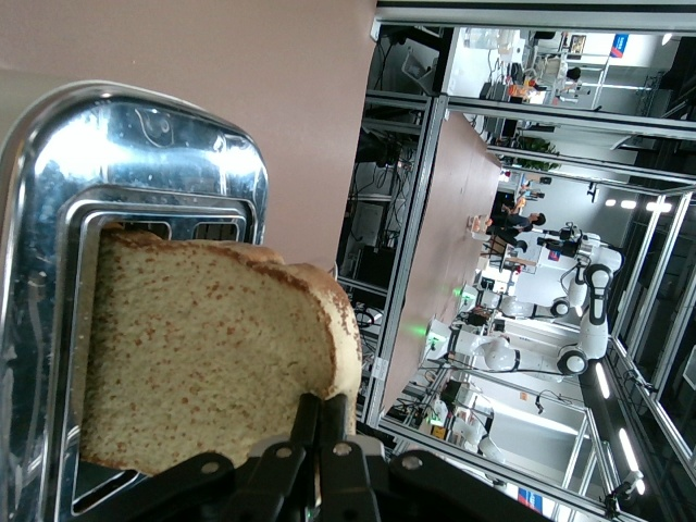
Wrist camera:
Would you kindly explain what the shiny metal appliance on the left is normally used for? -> It is normally used for toasting slices of bread.
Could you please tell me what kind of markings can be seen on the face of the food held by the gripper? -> Small brown speckles
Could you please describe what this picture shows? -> A black gripper holds a slice of bread at a shiny metal toaster, with white robot arms and metal frames in a lab-like room behind, all seen turned on its side.
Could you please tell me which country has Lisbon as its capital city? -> Lisbon is the capital city of Portugal.
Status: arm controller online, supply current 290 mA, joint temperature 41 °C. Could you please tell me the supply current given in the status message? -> 290 mA
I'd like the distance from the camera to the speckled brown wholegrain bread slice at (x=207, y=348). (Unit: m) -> 0.167
